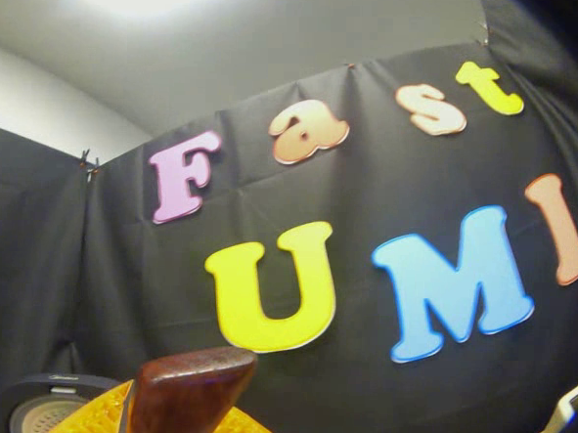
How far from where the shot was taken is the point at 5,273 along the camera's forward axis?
0.657 m

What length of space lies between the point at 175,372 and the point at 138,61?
2.146 meters

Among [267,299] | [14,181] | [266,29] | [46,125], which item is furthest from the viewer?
[266,29]

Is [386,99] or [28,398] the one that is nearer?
[28,398]

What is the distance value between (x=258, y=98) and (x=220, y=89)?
1127 millimetres

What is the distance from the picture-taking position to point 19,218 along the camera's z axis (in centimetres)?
78.2

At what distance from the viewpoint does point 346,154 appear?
848 mm

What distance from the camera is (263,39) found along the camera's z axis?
166.9 cm

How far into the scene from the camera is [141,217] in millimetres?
939

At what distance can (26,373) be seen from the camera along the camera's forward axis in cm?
52.9

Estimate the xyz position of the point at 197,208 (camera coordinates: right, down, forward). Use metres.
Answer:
(-0.267, -0.027, 0.887)

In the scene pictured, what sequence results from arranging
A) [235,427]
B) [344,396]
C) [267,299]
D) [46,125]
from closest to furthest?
[235,427] < [344,396] < [267,299] < [46,125]

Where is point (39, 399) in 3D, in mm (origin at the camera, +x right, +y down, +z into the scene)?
(-270, 249, 218)

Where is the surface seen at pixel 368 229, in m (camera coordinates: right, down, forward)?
(0.193, 0.029, 0.737)

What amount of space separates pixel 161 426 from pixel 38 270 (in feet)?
3.502

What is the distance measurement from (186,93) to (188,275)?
1.695 metres

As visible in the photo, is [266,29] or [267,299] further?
[266,29]

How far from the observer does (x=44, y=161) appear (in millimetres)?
984

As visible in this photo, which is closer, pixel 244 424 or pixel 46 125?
pixel 244 424

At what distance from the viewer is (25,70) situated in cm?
122.3

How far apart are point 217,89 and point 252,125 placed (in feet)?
4.074

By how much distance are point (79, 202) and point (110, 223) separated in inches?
8.93

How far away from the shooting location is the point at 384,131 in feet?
2.817
